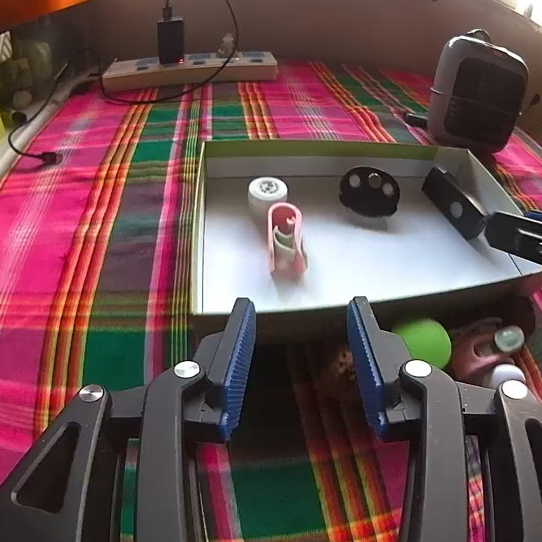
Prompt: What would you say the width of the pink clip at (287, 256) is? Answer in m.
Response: 0.020 metres

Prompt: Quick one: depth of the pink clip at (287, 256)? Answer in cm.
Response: 19.5 centimetres

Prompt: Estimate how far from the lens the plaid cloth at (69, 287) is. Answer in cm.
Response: 16.7 centimetres

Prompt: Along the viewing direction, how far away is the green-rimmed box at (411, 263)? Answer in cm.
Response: 21.5 centimetres

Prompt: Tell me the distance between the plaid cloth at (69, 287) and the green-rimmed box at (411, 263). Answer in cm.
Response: 22.8 centimetres

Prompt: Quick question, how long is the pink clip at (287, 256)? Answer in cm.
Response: 4.7 centimetres

